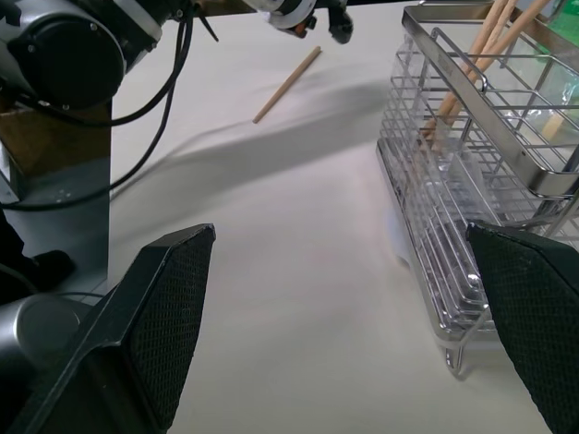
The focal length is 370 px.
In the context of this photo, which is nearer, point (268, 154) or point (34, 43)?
point (34, 43)

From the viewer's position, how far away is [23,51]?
8.50 inches

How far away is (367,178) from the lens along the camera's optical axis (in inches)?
13.87

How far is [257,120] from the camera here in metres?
0.416

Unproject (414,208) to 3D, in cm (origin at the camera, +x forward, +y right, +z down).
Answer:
(27.3, 9.4, -0.7)

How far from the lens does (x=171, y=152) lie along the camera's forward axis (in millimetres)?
370

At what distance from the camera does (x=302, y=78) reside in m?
0.497

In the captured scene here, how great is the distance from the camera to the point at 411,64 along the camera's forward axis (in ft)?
0.875

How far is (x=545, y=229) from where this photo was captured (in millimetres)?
159

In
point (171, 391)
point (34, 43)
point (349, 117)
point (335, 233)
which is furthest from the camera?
point (349, 117)

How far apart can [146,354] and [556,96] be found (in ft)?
0.942

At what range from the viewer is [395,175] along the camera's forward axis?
0.315 metres

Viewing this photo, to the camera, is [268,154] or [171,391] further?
[268,154]

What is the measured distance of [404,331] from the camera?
0.239 metres

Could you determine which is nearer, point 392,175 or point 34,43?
point 34,43

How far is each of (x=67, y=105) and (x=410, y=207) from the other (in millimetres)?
256

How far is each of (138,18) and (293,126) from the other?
0.195 m

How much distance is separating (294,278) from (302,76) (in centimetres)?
33.5

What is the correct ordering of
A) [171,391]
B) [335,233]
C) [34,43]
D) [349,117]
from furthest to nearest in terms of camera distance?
[349,117]
[335,233]
[34,43]
[171,391]

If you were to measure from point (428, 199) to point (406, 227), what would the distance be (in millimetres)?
42

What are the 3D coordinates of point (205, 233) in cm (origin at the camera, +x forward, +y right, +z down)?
(9.3, -2.1, 0.4)

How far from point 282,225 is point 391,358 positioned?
0.435 ft

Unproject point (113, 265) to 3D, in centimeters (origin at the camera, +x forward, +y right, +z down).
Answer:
(27.2, -13.3, 3.7)
